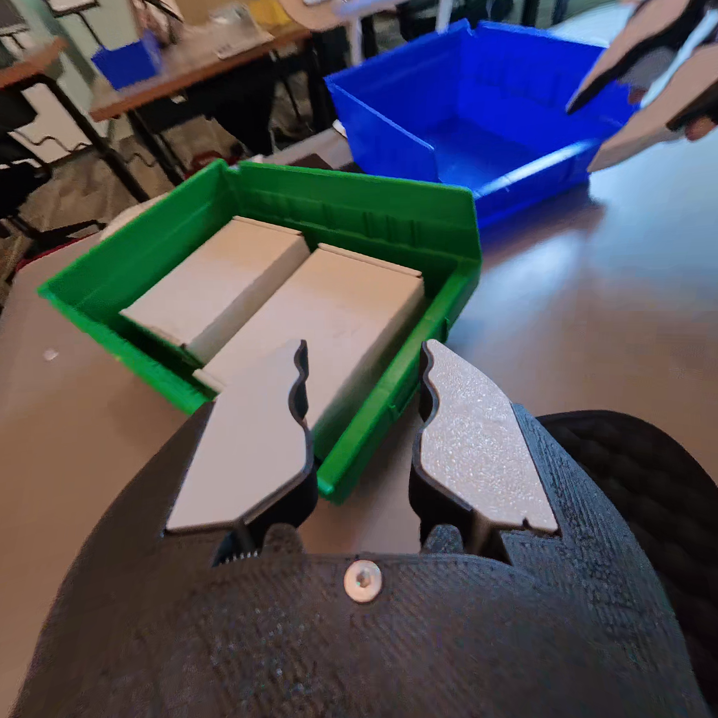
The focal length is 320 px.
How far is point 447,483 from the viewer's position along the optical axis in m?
0.068

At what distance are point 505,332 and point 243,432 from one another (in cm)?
24.0

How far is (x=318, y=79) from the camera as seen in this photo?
1591mm

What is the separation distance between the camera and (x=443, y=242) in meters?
0.251

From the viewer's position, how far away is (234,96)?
4.590 ft

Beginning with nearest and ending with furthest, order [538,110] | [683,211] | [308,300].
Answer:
[308,300] → [683,211] → [538,110]

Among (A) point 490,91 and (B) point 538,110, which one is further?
(A) point 490,91

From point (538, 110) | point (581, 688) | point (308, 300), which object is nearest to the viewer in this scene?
point (581, 688)

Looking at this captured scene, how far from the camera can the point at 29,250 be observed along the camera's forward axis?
6.398ft

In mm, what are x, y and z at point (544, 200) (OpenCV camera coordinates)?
(204, -174, 346)

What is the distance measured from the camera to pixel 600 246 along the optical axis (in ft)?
0.957

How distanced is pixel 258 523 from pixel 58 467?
0.341 meters

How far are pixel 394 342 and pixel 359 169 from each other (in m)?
0.366

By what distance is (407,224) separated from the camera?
0.259 meters

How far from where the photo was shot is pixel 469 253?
0.802 feet

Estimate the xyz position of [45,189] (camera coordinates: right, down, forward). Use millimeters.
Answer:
(-2979, -1607, 3111)

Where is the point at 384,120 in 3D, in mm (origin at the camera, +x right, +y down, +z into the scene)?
(25, -234, 315)

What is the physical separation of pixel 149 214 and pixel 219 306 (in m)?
0.124

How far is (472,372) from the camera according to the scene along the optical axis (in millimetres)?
105

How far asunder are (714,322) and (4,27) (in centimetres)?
278.1

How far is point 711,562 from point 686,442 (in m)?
0.073

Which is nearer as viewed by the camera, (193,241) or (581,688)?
(581,688)

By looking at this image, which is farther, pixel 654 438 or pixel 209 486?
pixel 654 438
